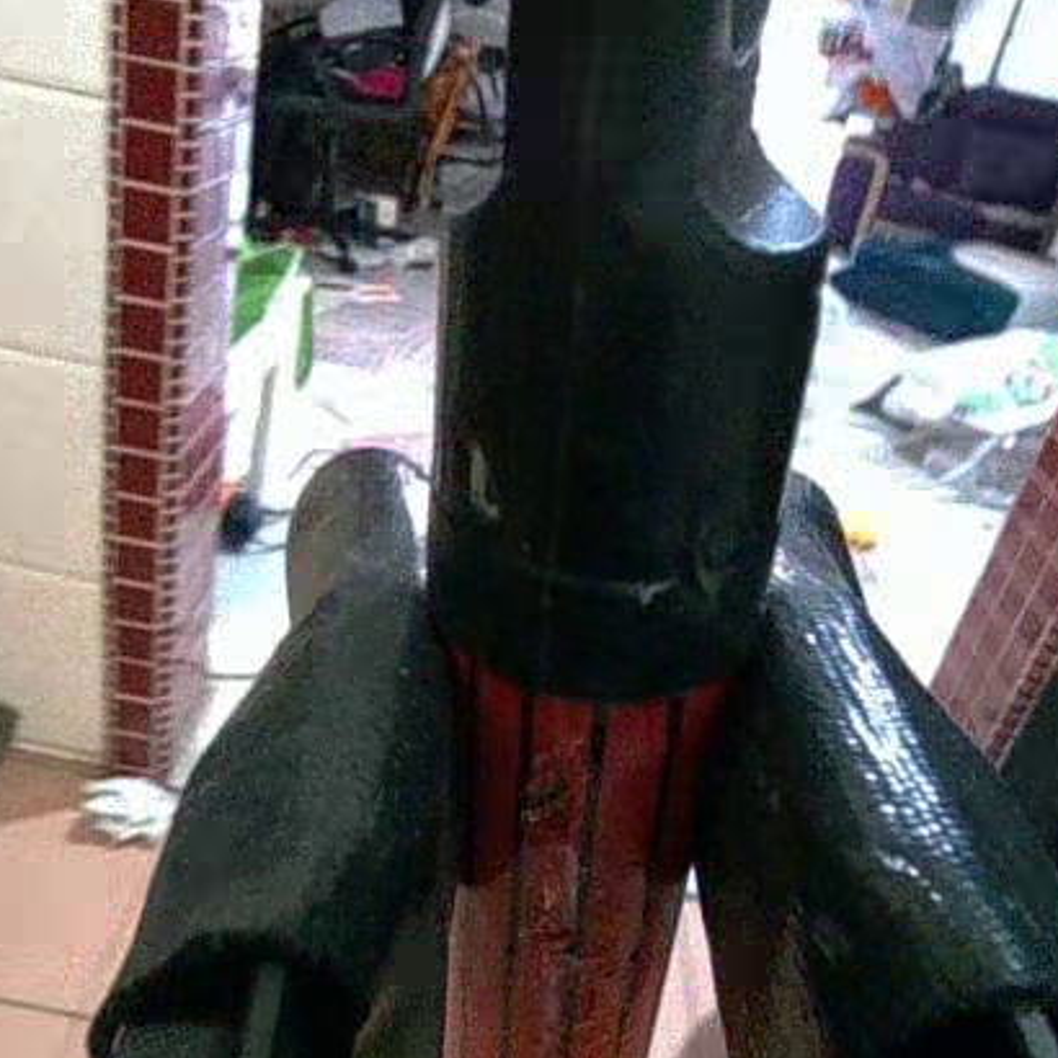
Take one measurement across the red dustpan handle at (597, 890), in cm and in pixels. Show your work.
Real size: about 1.7 cm
Edge pixels: (469, 883), (683, 895)
Size in pixels = sqrt((683 - 469)^2 + (895 - 883)^2) = 214 px
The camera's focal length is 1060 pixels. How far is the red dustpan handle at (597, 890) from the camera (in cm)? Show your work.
Distance = focal length * real size / size in pixels = 1060 * 1.7 / 214 = 8.4 cm
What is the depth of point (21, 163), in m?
0.864
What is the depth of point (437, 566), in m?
0.072
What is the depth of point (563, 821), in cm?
7.5
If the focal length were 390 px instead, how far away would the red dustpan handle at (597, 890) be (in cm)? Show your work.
Distance = focal length * real size / size in pixels = 390 * 1.7 / 214 = 3.1 cm
